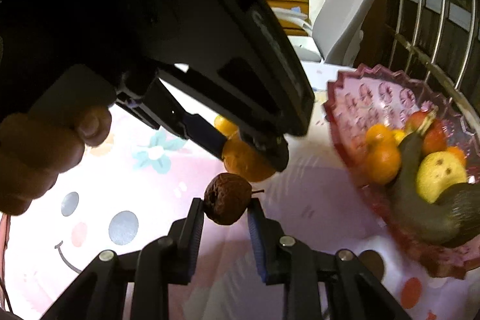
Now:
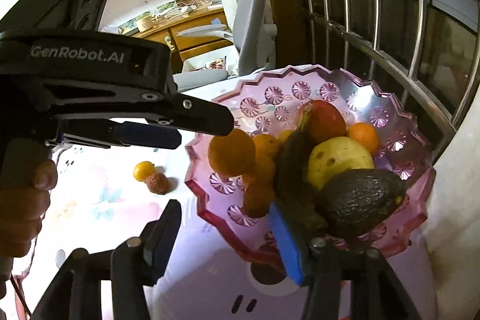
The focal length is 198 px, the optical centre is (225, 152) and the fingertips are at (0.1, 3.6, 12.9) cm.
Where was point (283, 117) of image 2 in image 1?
[389, 118]
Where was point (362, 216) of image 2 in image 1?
[474, 225]
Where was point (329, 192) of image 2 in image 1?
[456, 197]
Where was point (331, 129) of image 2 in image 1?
[440, 143]
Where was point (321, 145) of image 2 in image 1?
[437, 153]
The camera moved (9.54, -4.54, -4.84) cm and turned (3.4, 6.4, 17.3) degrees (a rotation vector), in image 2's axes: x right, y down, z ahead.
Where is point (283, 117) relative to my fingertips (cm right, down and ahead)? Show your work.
Same point in image 1: (389, 118)
Lens distortion: too large to triangulate
Estimated depth ≈ 27.1 cm
Right of the camera ≈ 8.2 cm
Down from the camera ≈ -4.9 cm
Offset = (right, down, depth) − fingertips = (8.2, -4.9, 27.1) − (0.1, 3.6, 12.9) = (8.1, -8.5, 14.2) cm
Would the fingertips close on that exact spot? no
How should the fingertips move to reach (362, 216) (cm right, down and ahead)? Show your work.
Same point in image 1: (474, 225)
Lens distortion: too large to triangulate
Estimated depth ≈ 11.1 cm
Right of the camera ≈ 9.8 cm
Down from the camera ≈ 4.6 cm
Offset = (right, down, depth) − fingertips = (9.8, 4.6, 11.1) − (0.1, 3.6, 12.9) = (9.7, 1.0, -1.8) cm
Would the fingertips close on that exact spot? no
